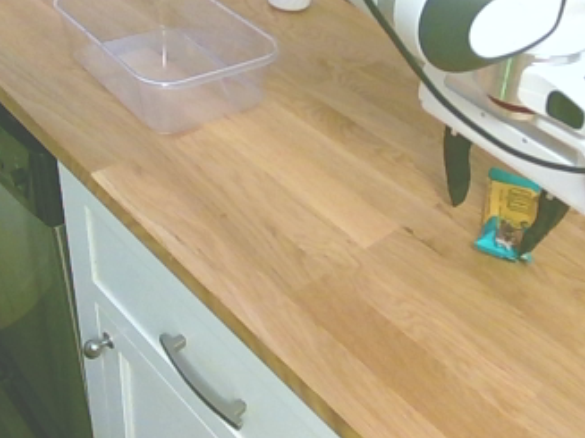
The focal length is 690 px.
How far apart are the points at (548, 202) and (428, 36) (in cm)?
22.8
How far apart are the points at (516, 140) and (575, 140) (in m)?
0.067
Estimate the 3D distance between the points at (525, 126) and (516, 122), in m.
0.009
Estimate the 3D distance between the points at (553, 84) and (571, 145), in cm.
5.9
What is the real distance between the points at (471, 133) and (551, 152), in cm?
8.4
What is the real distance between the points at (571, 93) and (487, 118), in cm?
10.2
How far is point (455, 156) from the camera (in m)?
0.654
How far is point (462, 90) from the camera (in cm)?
60.1
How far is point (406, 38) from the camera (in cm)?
44.4
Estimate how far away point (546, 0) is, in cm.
42.8
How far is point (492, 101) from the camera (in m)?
0.554
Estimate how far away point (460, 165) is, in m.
0.653
